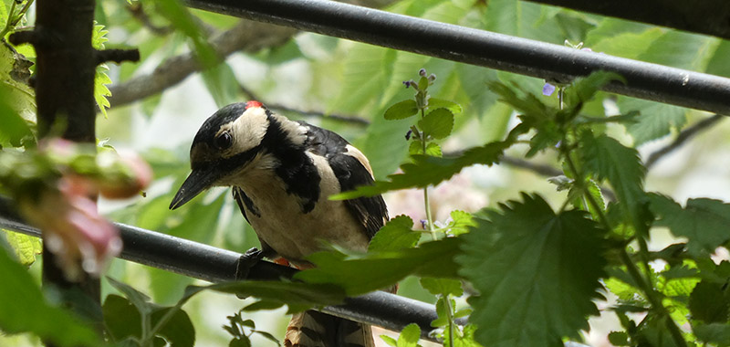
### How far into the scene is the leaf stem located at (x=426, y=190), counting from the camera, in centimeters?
55.0 cm

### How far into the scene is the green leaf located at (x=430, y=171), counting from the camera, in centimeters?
48.6 cm

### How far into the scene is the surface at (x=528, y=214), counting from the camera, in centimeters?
49.5 cm

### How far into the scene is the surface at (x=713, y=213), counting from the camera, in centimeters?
49.8 cm

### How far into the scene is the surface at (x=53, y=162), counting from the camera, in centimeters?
42.7 cm

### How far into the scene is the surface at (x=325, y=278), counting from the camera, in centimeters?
49.0 cm

